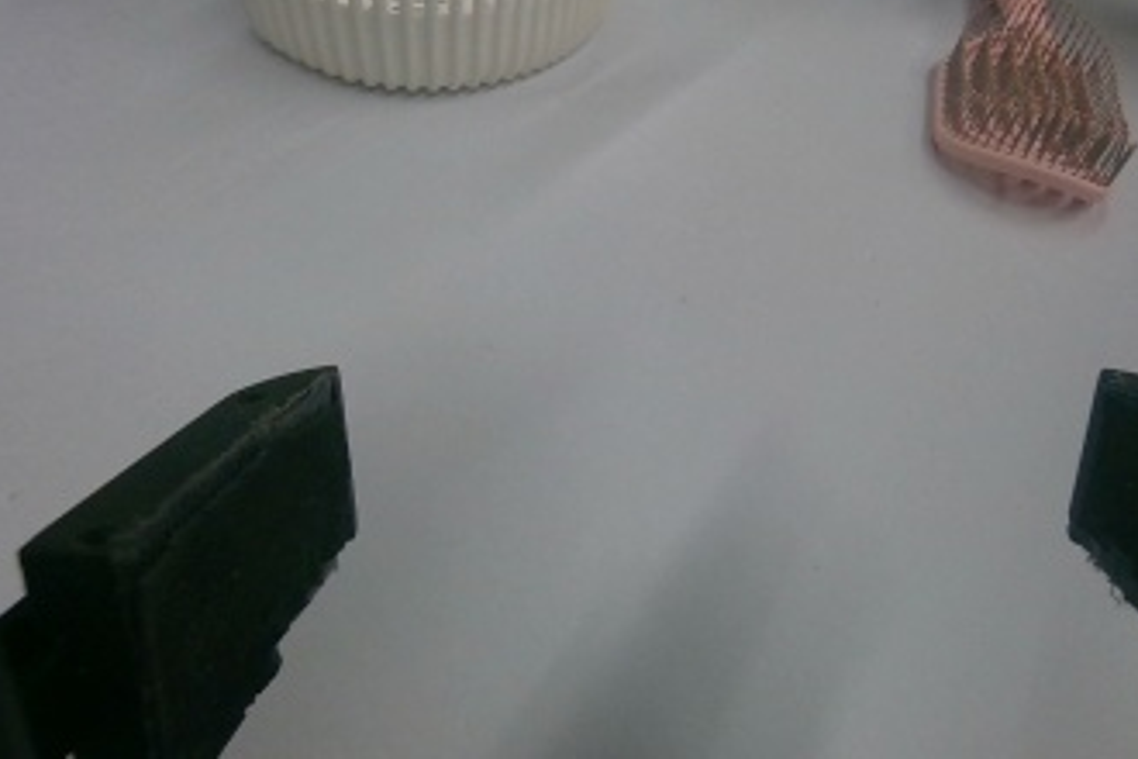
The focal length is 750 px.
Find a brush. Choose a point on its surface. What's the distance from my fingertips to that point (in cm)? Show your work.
Where the fingertips would meet: at (708, 395), depth ≈ 11.4 cm
Brush: at (1029, 125), depth ≈ 29.9 cm
Ahead = object depth - fingertip depth = 29.9 - 11.4 = 18.5 cm
Right of the fingertips ≈ 14.5 cm
Down from the fingertips ≈ -9.6 cm
Straight-line distance = sqrt(ahead^2 + right^2 + down^2) = sqrt(18.5^2 + 14.5^2 + (-9.6)^2) = 25.4 cm
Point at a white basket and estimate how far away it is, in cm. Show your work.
Pixel: (491, 5)
Edges: (246, 10), (605, 10)
Apparent size = 605 - 246 = 359 px
Actual size ≈ 12.9 cm
Depth = focal length * actual size / apparent size = 750 * 12.9 / 359 = 26.9 cm
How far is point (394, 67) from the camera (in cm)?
25.3
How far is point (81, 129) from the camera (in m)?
0.230
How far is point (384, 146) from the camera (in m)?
0.248
